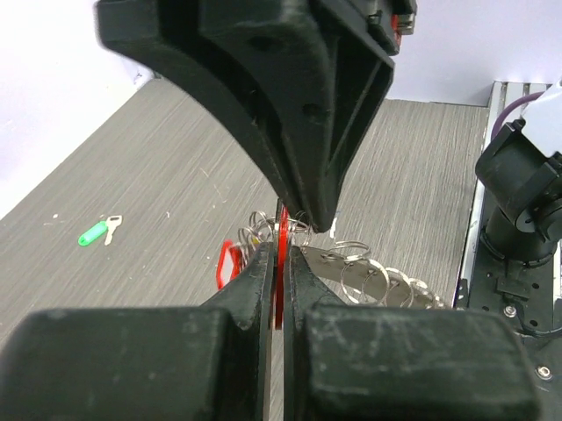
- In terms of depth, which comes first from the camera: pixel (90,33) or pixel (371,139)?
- pixel (371,139)
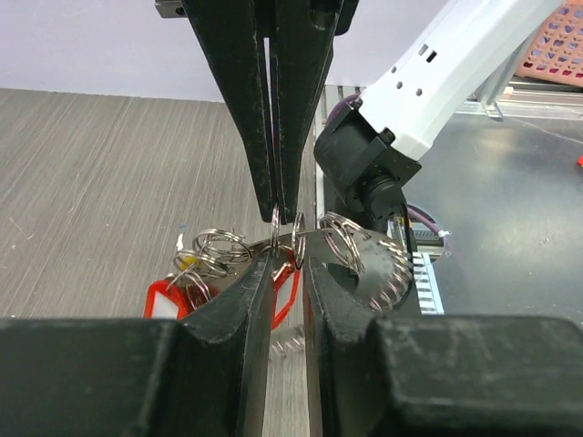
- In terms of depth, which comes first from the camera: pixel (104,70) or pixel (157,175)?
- pixel (157,175)
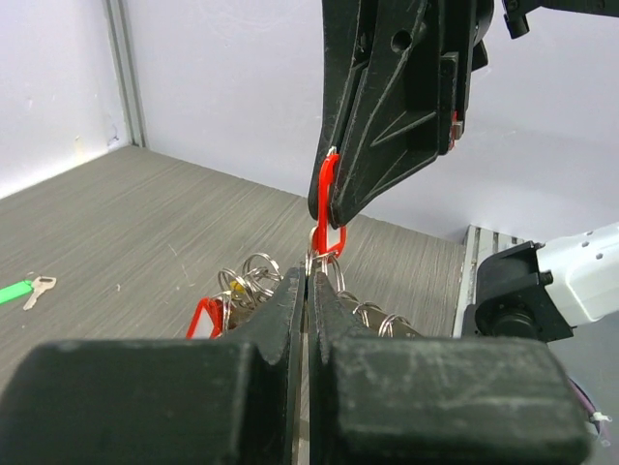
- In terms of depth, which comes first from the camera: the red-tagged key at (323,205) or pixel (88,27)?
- the red-tagged key at (323,205)
